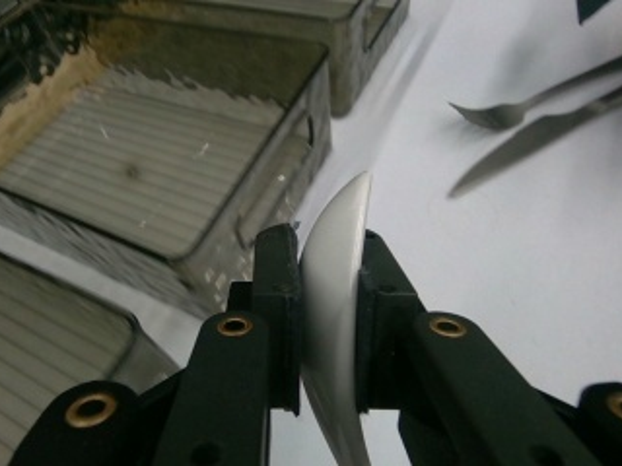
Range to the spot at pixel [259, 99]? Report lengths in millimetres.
Maybe 295 mm.
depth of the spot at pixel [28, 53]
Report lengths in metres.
0.320 m from the camera.
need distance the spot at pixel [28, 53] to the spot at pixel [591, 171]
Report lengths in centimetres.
The distance is about 41.5 cm.
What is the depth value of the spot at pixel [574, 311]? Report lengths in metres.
It's 0.224 m away.
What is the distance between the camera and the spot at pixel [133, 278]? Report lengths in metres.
It's about 0.227 m away.
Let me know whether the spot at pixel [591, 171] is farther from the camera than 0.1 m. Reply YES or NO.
YES
